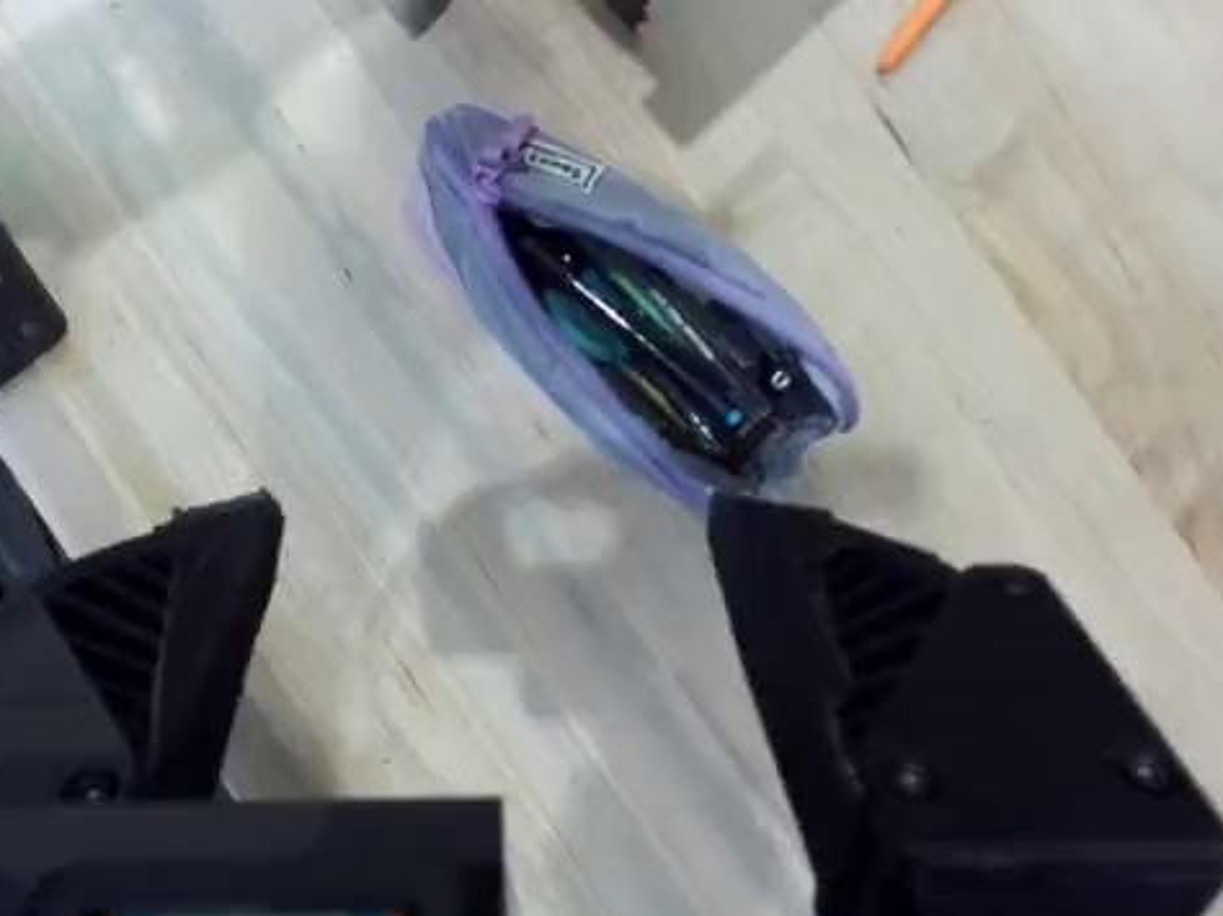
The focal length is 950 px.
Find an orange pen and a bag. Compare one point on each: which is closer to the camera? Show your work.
Orange pen: at (886, 63), depth ≈ 42.7 cm
Bag: at (496, 166), depth ≈ 36.1 cm
Depths: 36.1 < 42.7
Answer: bag
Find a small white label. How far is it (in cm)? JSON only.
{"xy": [556, 163], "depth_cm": 39.9}
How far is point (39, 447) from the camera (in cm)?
48.8
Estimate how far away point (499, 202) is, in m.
0.36
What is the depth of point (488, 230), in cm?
36.0
